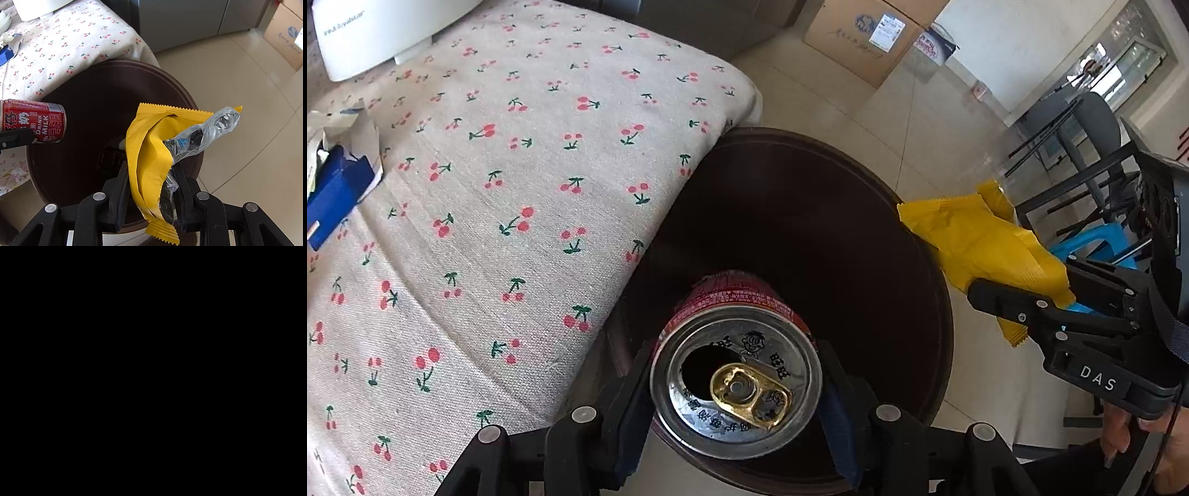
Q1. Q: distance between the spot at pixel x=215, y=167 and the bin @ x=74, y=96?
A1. 0.408 m

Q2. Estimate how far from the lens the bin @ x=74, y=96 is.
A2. 0.243 m

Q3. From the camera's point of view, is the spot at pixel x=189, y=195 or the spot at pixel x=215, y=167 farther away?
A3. the spot at pixel x=215, y=167

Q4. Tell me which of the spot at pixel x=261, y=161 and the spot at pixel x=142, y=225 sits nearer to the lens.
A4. the spot at pixel x=142, y=225

